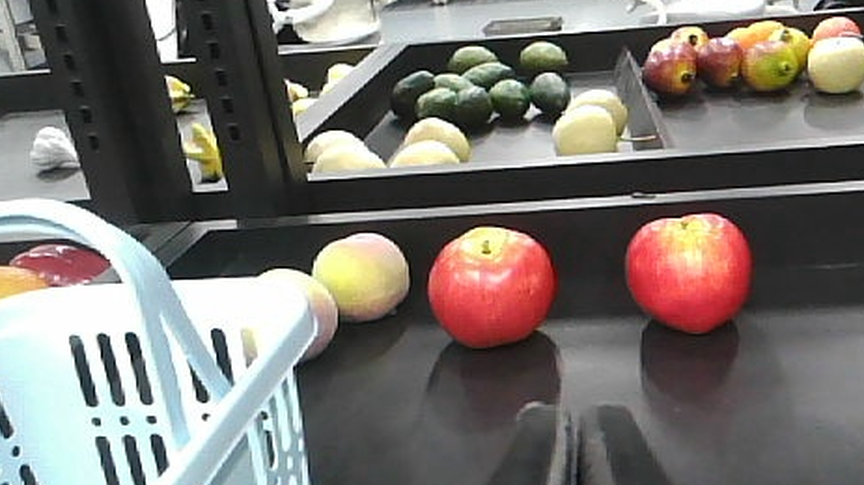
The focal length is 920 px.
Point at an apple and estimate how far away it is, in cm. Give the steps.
Pixel: (685, 262)
Endpoints: (627, 273), (751, 273)
Span in the image = 751 - 627 = 124 px
Real span ≈ 9.5 cm
Distance = focal length · real span / span in the image = 920 · 9.5 / 124 = 70.5 cm
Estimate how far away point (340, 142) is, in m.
1.036
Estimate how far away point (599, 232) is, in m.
0.819
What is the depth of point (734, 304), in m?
0.712
